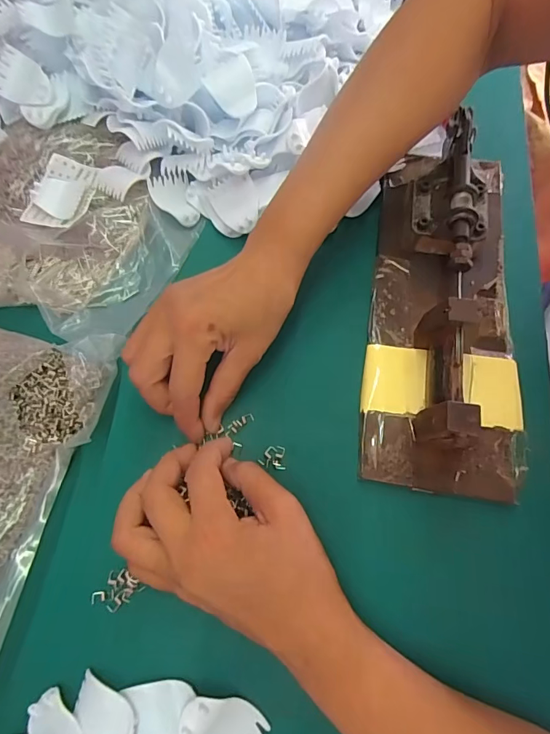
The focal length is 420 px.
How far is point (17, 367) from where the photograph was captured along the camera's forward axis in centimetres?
31.4

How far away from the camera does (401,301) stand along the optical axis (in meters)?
0.324

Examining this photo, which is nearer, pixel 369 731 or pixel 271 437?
pixel 369 731

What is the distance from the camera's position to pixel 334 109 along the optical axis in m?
0.284

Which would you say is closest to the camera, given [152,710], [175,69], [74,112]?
[152,710]

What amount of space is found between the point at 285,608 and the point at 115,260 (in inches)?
11.25

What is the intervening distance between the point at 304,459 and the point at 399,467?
6.4 centimetres

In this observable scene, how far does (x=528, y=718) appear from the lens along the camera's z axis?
0.227 m

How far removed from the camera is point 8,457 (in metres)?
0.295

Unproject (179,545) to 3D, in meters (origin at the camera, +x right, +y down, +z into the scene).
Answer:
(-0.050, 0.094, 0.221)

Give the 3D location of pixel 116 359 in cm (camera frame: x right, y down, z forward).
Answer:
(-11.8, -0.5, 31.1)

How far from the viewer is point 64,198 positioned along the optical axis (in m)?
0.356

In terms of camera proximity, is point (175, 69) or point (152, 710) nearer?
point (152, 710)

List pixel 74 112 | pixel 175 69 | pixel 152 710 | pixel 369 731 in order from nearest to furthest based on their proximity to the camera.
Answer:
1. pixel 369 731
2. pixel 152 710
3. pixel 175 69
4. pixel 74 112

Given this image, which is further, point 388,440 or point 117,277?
point 117,277

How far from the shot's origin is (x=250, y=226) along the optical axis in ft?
1.124

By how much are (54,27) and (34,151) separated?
0.101m

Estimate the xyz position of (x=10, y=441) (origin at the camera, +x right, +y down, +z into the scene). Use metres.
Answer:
(-0.190, 0.053, 0.301)

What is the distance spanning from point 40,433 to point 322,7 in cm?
41.4

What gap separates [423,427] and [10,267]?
354mm

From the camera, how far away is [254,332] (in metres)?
0.273

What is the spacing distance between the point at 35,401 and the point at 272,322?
182 millimetres

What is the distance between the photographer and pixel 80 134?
38.0cm
